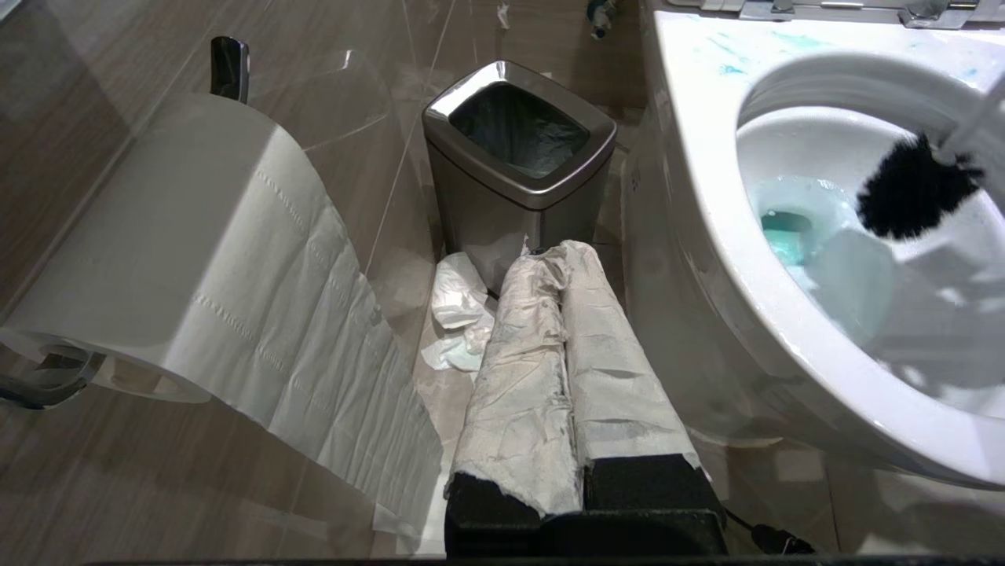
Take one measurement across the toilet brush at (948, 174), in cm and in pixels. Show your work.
Physical size ~ 8.2 cm
Opposite edges: (923, 134), (964, 199)
Size in pixels = sqrt((964 - 923)**2 + (199 - 134)**2) = 77 px
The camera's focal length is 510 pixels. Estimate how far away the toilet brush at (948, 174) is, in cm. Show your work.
Distance = focal length * physical size / size in pixels = 510 * 8.2 / 77 = 54.3 cm
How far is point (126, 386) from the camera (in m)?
0.18
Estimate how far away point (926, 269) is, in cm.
54.3
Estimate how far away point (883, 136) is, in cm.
57.8
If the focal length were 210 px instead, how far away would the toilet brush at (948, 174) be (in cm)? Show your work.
Distance = focal length * physical size / size in pixels = 210 * 8.2 / 77 = 22.4 cm
